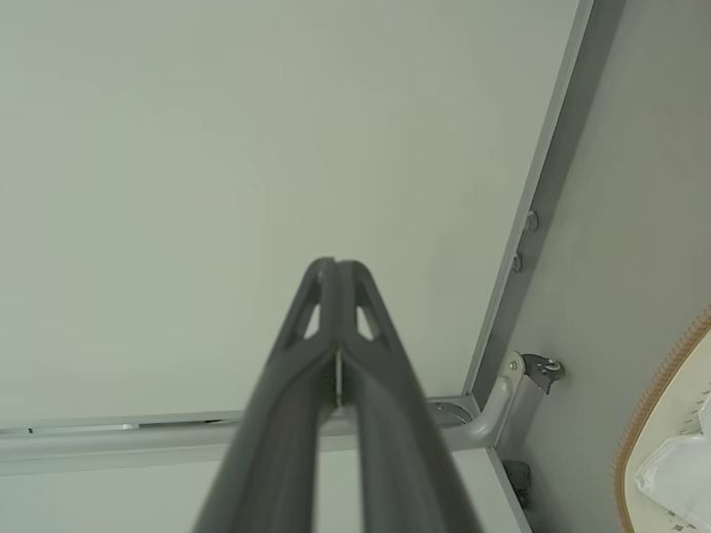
* **the spot at pixel (51, 169) depth estimate:** 64.7 cm
* **Euclidean the spot at pixel (78, 149)–the spot at pixel (224, 196):** 20.4 cm
* **distance from camera to the spot at pixel (224, 196):** 71.8 cm
* **3D distance between the spot at pixel (610, 522) and the spot at pixel (1, 204):** 96.6 cm
